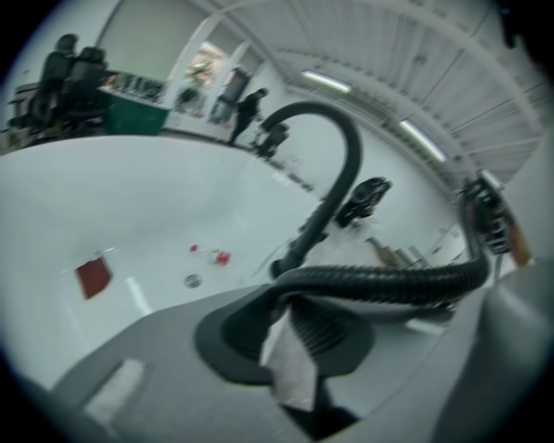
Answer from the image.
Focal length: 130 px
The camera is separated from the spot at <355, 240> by 2.66 m.
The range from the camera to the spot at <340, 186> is 0.18 m.
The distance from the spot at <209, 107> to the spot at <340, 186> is 3.74 m.
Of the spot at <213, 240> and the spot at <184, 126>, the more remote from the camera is the spot at <184, 126>.
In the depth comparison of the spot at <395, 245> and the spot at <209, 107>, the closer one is the spot at <209, 107>.
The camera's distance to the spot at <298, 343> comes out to 0.62 m.
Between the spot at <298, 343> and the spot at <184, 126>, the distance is 3.84 m.
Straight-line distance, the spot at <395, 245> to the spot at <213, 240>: 4.73 m.
